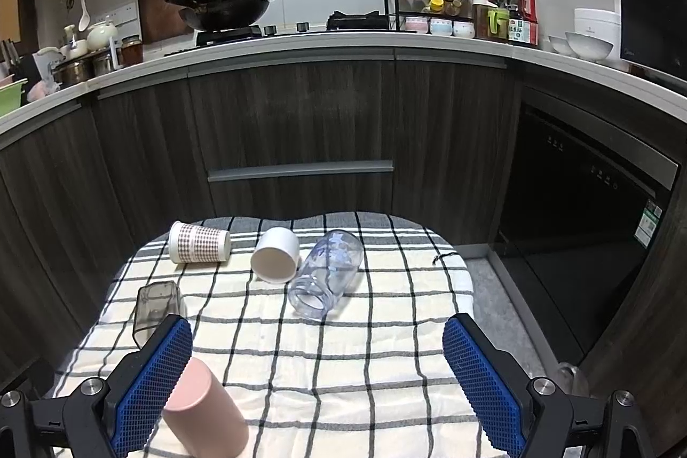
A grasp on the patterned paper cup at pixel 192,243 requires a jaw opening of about 0.059 meters.
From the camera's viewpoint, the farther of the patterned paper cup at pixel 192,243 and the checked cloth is the patterned paper cup.
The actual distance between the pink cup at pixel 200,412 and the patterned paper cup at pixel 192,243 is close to 0.327 meters.
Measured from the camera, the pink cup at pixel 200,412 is 0.220 meters away.
